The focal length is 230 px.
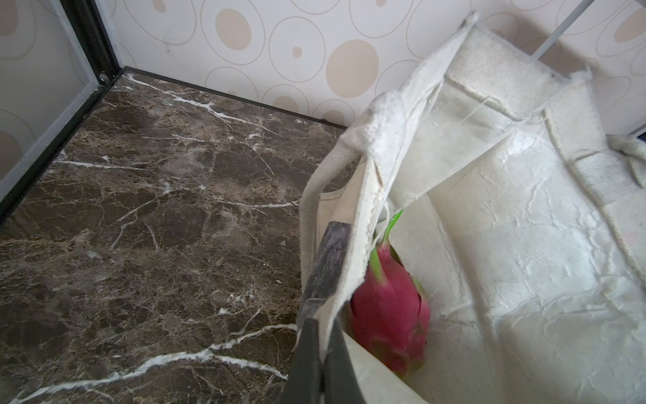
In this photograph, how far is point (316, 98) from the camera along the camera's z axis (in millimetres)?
488

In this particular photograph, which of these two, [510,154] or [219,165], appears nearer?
[510,154]

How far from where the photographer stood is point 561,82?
136mm

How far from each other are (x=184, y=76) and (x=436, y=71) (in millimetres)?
477

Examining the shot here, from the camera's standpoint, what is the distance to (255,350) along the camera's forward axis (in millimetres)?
248

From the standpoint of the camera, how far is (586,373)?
0.18 metres

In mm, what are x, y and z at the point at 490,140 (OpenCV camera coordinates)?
(132, -45, 175)

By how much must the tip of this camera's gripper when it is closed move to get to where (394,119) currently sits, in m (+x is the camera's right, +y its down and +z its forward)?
(0.035, -0.087, 0.011)

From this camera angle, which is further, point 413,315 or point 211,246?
point 211,246

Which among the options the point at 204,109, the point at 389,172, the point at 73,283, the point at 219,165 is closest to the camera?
the point at 389,172

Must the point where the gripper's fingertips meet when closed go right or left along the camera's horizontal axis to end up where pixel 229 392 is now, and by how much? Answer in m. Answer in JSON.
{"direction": "left", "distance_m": 0.089}

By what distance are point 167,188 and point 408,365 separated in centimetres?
34.9

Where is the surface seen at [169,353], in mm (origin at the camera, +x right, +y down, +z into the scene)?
(-150, 140, 224)

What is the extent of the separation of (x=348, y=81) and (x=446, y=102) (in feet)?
1.14

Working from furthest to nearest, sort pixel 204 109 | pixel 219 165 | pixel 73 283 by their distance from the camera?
pixel 204 109, pixel 219 165, pixel 73 283

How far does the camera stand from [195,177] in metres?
0.33

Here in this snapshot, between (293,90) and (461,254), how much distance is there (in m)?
0.41

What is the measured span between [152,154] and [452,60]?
0.37 meters

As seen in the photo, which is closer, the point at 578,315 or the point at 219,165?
the point at 578,315

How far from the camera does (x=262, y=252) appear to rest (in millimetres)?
306

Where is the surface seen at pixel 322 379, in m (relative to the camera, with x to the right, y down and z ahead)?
(0.001, 0.047, 0.064)

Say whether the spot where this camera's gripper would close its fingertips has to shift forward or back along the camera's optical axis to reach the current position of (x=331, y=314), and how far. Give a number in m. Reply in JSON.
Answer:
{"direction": "back", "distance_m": 0.017}

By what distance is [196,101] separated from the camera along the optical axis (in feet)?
1.33

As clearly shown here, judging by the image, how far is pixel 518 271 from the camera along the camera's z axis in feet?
0.73

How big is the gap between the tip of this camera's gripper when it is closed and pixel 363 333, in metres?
0.17

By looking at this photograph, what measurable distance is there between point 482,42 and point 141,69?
1.785 feet

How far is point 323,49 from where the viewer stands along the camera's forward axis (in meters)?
0.42
